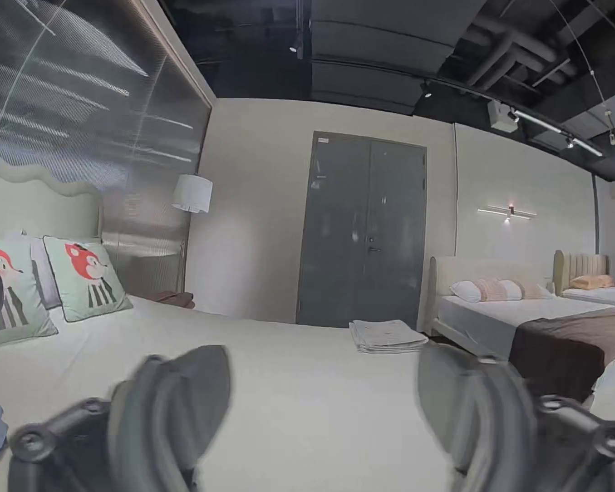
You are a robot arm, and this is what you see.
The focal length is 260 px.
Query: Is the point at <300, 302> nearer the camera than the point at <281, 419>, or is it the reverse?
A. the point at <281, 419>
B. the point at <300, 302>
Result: A. the point at <281, 419>
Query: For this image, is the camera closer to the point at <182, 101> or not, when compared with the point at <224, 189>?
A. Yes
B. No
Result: A. Yes
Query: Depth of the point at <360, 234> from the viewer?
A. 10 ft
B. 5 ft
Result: A. 10 ft
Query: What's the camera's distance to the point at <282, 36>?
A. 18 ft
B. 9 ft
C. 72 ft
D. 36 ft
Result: B. 9 ft
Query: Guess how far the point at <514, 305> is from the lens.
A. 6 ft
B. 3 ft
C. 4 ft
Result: A. 6 ft
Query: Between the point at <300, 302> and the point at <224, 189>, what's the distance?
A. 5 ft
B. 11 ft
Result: A. 5 ft
